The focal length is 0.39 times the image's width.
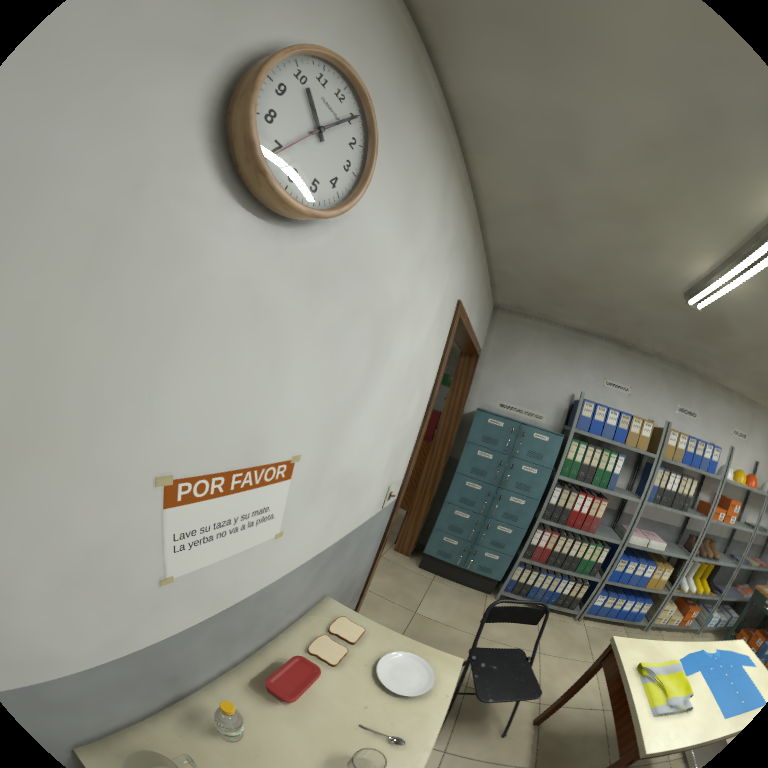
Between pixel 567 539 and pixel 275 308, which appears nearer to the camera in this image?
pixel 275 308

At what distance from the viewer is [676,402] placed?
194.0cm

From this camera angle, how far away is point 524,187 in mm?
1002

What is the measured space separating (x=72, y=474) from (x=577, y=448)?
269.9 centimetres

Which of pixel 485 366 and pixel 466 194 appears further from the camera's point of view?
pixel 485 366

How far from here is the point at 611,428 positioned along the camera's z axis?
193.8 centimetres

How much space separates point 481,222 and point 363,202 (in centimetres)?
117.6

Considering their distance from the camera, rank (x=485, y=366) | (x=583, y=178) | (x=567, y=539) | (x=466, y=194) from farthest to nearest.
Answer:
(x=485, y=366)
(x=567, y=539)
(x=466, y=194)
(x=583, y=178)

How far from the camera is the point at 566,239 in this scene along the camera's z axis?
1237 millimetres

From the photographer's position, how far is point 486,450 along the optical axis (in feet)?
7.64

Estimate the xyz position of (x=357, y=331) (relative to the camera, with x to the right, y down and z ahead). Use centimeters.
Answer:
(-6.0, -11.9, 67.4)

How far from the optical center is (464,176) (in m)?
1.03

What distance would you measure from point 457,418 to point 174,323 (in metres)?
2.50

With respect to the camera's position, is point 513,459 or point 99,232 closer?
point 99,232

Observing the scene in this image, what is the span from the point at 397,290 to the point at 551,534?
2.43 meters

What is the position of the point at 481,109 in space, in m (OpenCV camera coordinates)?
(0.326, -0.917, 0.668)

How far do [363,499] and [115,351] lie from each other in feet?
3.09

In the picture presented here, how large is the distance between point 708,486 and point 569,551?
1830mm

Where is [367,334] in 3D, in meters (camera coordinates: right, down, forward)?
(-0.040, -0.120, 0.719)

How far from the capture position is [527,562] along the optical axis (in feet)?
6.82

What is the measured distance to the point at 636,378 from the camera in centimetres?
215.1

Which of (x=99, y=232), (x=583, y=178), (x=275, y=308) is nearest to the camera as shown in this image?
(x=99, y=232)

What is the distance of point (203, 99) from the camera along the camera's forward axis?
0.619 feet
